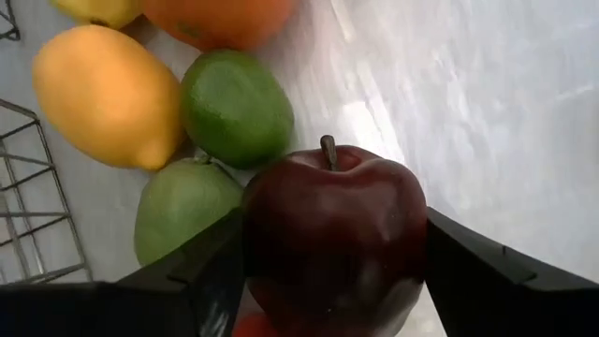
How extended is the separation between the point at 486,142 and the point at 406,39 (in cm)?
6.7

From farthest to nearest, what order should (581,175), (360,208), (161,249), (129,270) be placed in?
1. (129,270)
2. (581,175)
3. (161,249)
4. (360,208)

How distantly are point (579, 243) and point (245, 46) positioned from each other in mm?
184

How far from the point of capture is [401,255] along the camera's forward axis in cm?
8.8

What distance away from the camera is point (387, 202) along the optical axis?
0.292ft

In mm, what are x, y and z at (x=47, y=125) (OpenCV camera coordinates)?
(-151, -26, 176)

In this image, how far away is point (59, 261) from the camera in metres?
0.171

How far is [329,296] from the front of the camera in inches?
3.47

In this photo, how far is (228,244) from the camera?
7.9 cm

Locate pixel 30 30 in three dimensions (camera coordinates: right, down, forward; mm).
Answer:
(-164, -84, 180)

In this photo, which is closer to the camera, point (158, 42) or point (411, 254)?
point (411, 254)

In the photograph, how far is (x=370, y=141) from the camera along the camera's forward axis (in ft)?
0.517

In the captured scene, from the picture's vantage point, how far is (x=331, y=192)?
8.9cm

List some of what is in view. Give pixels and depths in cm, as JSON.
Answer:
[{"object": "dark maroon apple", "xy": [334, 233], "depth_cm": 8.5}]

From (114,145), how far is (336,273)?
0.343ft

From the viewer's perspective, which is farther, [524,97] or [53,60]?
[524,97]

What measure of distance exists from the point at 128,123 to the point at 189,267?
0.285 ft

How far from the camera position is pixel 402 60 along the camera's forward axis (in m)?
0.158
